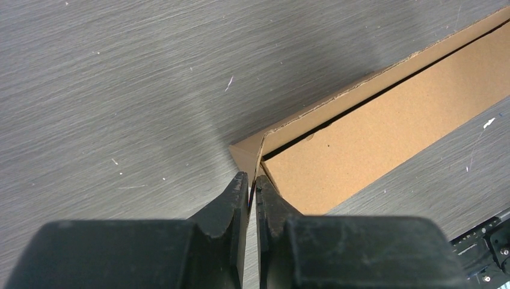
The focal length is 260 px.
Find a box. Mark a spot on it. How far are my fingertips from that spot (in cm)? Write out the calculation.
Where the fingertips would meet: at (250, 177), depth ≈ 14.9 cm
Box: at (325, 152), depth ≈ 19.0 cm
Forward = object depth − fingertip depth = 19.0 − 14.9 = 4.1 cm
Right of the fingertips ≈ 5.4 cm
Down from the fingertips ≈ -1.4 cm
Distance = √(forward² + right² + down²) = √(4.1² + 5.4² + (-1.4)²) = 6.9 cm
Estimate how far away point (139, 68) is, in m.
0.348
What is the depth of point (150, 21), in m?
0.351
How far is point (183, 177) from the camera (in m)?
0.358
